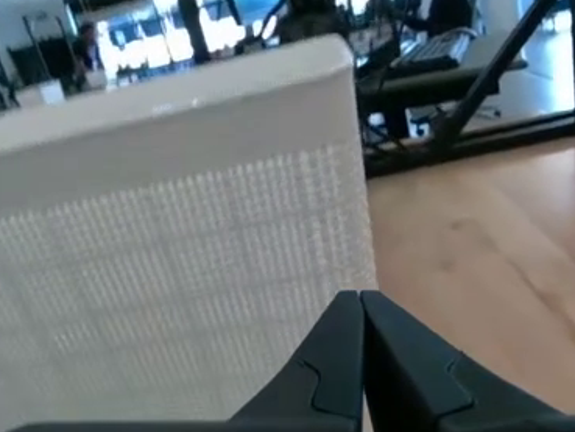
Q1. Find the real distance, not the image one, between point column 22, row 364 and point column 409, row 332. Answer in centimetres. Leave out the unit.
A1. 21.2

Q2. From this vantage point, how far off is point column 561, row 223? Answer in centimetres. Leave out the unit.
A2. 49.6

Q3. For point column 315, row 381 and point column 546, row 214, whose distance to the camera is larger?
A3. point column 546, row 214

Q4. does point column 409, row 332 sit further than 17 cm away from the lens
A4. Nope

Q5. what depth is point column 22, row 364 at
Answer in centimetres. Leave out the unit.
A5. 23.3

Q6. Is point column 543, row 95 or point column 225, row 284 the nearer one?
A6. point column 225, row 284

